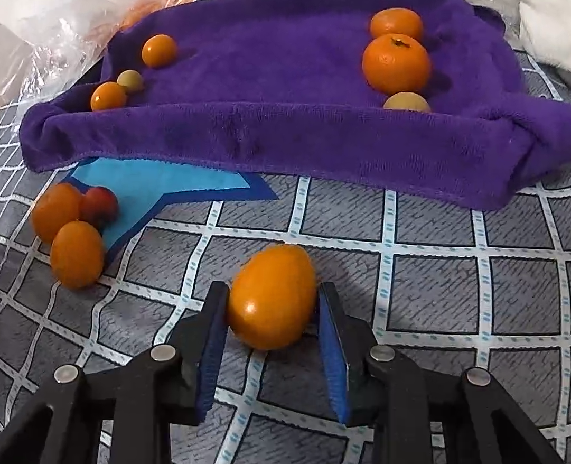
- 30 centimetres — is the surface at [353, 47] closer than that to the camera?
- Yes.
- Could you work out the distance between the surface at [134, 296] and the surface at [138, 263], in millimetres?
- Roughly 18 millimetres.
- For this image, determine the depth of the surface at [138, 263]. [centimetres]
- The depth is 15.3 centimetres.
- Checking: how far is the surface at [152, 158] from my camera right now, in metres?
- About 0.190 metres.
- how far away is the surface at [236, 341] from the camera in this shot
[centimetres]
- Maybe 12.4 centimetres.
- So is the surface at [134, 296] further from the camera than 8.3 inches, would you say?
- No.
